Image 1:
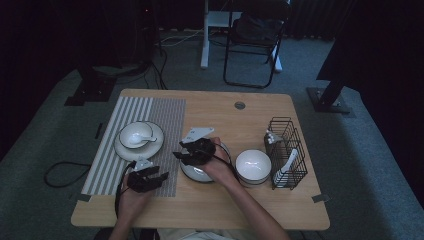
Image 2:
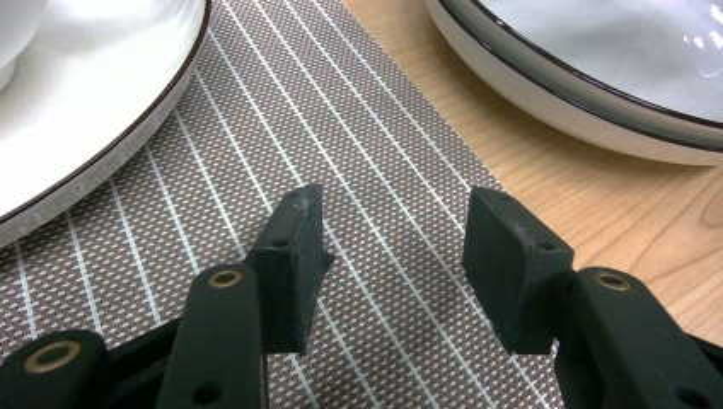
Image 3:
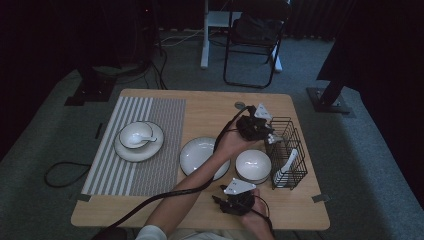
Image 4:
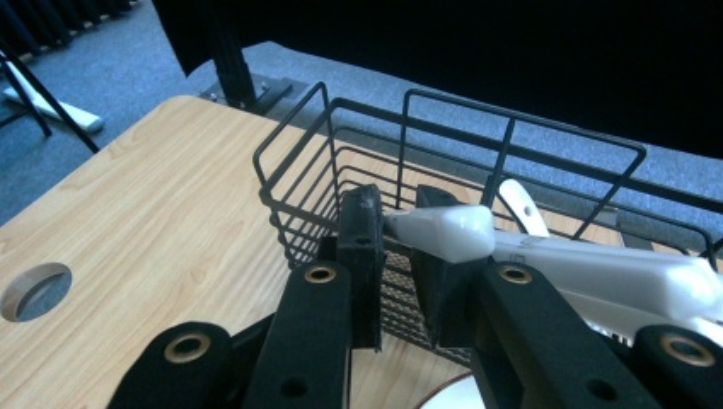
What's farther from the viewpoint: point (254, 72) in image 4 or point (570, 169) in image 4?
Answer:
point (254, 72) in image 4
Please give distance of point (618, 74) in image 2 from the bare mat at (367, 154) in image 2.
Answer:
approximately 12.0 cm
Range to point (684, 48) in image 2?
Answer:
approximately 17.8 cm
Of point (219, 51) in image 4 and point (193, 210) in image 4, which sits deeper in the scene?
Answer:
point (219, 51) in image 4
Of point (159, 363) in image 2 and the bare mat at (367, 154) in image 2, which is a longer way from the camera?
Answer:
the bare mat at (367, 154) in image 2
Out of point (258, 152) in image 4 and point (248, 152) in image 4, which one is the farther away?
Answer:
point (248, 152) in image 4
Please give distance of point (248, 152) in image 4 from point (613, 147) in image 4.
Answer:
approximately 132.0 cm
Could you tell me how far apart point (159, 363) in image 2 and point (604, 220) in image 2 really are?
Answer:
approximately 14.1 cm
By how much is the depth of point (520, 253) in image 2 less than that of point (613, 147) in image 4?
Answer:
119.0 cm
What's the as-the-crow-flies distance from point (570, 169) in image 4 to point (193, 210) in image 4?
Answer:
approximately 29.7 cm
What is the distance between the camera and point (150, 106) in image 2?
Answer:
approximately 8.8 cm
